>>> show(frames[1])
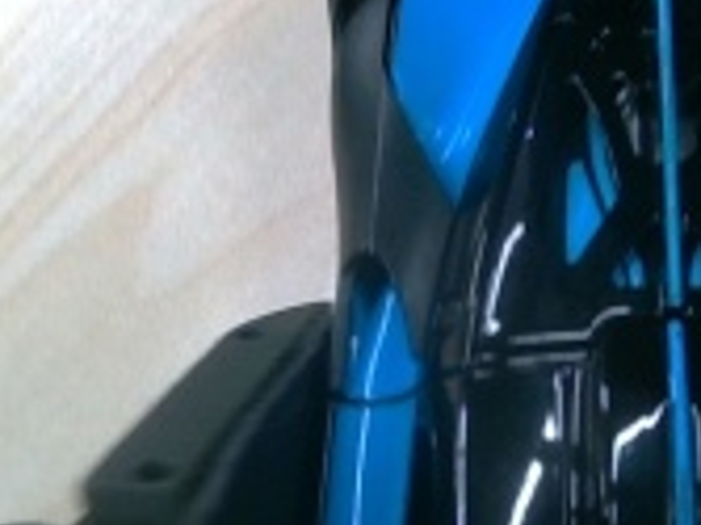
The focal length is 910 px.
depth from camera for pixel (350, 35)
The distance between the camera and pixel (350, 35) comes out to 87 millimeters.
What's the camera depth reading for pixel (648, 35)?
Measured from the camera, pixel (648, 35) is 78 millimeters away.
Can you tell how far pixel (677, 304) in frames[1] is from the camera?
The photo places pixel (677, 304) in frames[1] at a depth of 73 millimeters.
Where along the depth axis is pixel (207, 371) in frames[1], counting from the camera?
From where the picture was taken, pixel (207, 371) in frames[1] is about 82 millimeters away.
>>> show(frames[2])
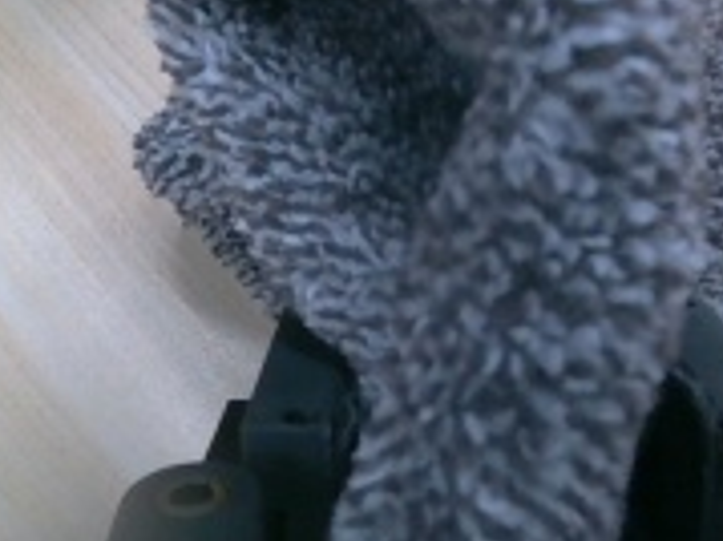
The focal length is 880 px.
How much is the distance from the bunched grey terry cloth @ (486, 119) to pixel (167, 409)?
A straight line from the bunched grey terry cloth @ (486, 119) to pixel (167, 409) would be 73 millimeters long.
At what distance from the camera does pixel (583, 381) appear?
Along the camera's viewing axis, pixel (583, 381) is 68 millimeters out.
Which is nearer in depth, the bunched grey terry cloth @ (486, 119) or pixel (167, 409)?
Of the two, the bunched grey terry cloth @ (486, 119) and pixel (167, 409), the one nearest the camera is the bunched grey terry cloth @ (486, 119).
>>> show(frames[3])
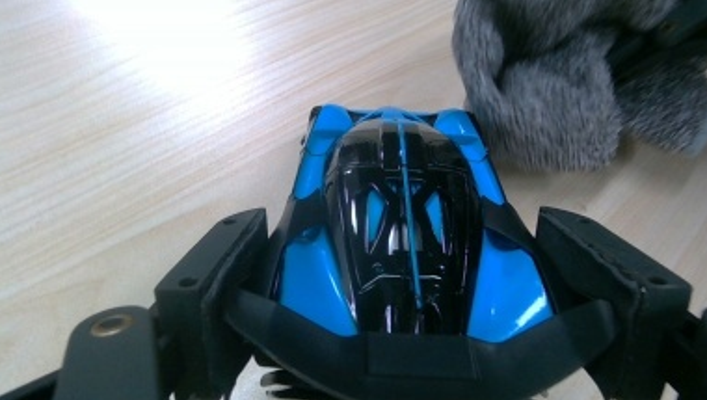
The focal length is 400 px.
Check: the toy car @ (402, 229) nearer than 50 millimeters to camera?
no
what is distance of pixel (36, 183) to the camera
Pixel (36, 183) lies at roughly 171 millimeters from the camera.
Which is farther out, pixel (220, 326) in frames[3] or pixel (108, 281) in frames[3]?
Of pixel (220, 326) in frames[3] and pixel (108, 281) in frames[3], the more remote from the camera is pixel (108, 281) in frames[3].
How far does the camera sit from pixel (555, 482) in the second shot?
The z-distance from the camera to pixel (555, 482) in the second shot is 68 millimeters.
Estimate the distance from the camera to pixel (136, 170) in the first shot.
Pixel (136, 170) in the first shot sits 129 millimeters from the camera.
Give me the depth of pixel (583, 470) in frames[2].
From where the picture was taken, pixel (583, 470) in frames[2] is about 68 millimeters away.
